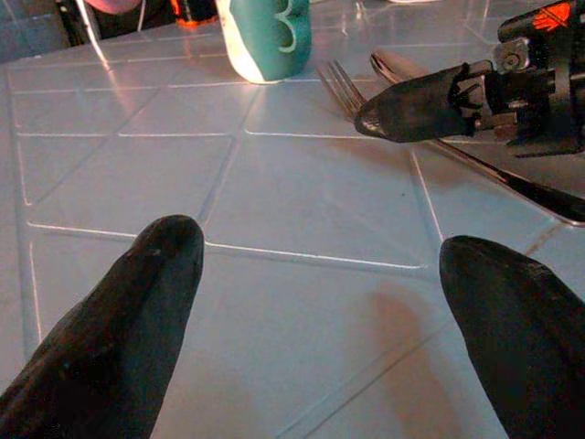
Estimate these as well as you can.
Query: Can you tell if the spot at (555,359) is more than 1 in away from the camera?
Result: Yes
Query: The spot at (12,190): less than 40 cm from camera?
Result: Yes
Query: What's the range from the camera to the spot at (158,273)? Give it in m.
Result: Somewhere near 0.074 m.
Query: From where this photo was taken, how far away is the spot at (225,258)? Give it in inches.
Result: The camera is 6.1 in from the spot at (225,258).
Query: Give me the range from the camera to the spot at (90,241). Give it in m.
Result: 0.174 m, roughly.
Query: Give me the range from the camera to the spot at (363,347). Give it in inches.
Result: Estimated at 4.6 in.
